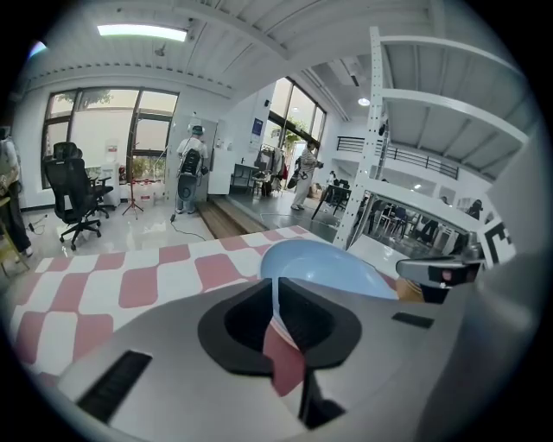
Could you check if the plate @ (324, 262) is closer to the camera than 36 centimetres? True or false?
True.

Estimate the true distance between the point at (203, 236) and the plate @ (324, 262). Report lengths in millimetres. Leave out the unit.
1784

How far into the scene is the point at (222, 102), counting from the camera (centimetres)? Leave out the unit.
242.5

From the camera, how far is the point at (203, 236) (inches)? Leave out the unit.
65.7

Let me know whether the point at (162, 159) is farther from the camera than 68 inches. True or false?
True.

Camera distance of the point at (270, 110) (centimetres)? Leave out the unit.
363.8

